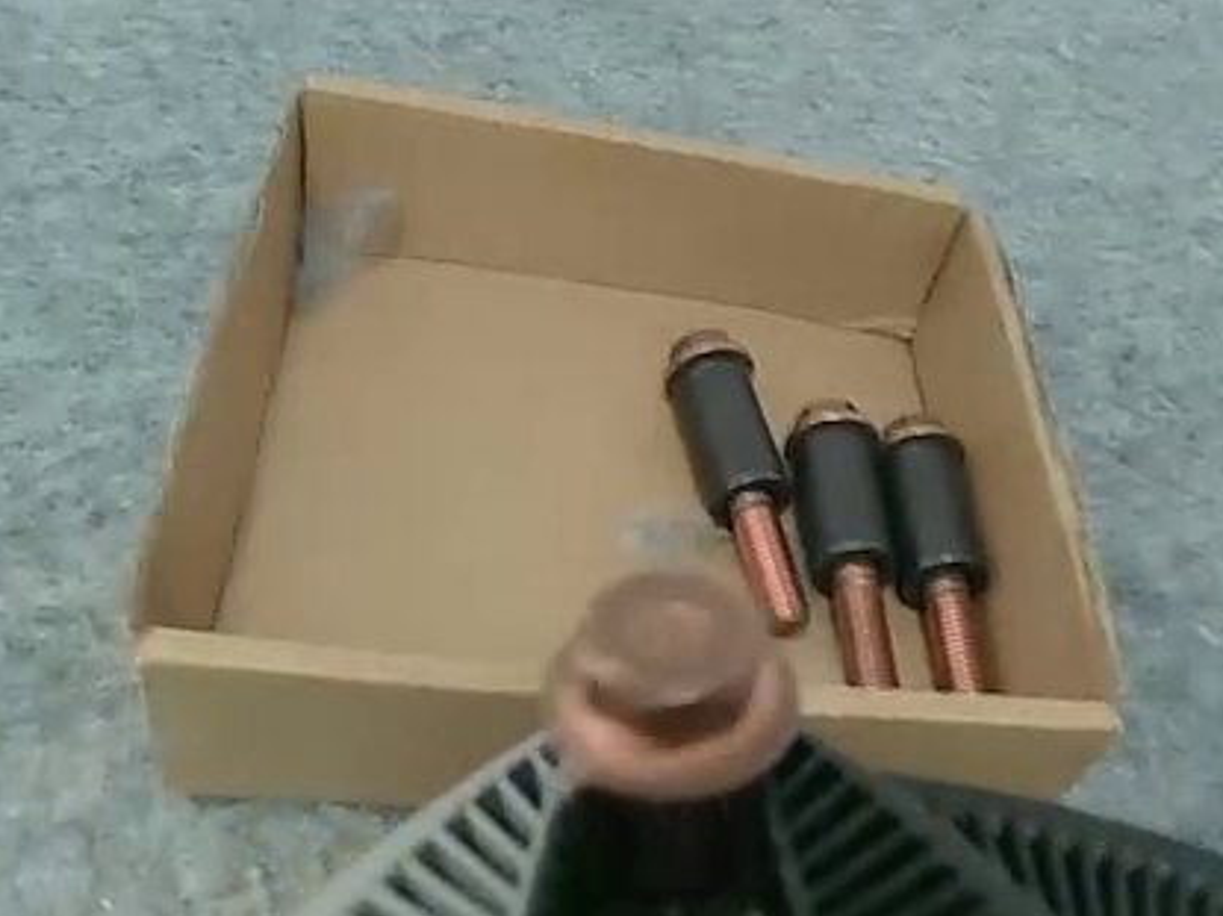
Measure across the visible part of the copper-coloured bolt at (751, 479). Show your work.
Actual span ~ 2.0 cm
Endpoints: (699, 496), (783, 470)
Span in pixels = sqrt((783 - 699)**2 + (496 - 470)**2) = 88 px
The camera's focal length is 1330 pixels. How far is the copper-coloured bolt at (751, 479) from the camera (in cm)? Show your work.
Distance from the camera = focal length * actual span / span in pixels = 1330 * 2.0 / 88 = 30.2 cm
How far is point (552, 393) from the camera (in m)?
0.31
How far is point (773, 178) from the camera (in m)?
0.33
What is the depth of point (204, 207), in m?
0.33
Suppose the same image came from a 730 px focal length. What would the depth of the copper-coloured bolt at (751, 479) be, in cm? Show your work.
Distance from the camera = focal length * actual span / span in pixels = 730 * 2.0 / 88 = 16.6 cm
